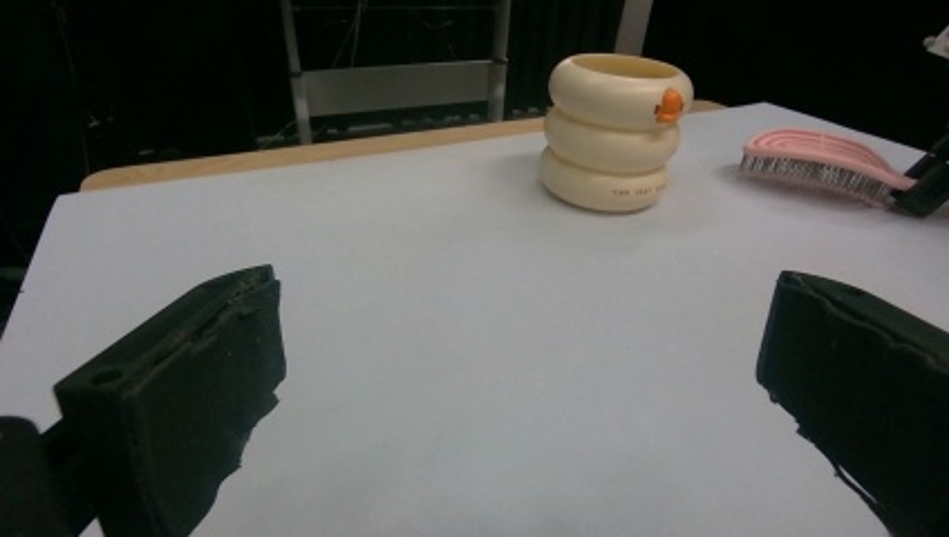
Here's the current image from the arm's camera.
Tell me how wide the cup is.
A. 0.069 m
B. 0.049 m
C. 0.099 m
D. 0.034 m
C. 0.099 m
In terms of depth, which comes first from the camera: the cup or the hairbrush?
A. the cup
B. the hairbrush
A. the cup
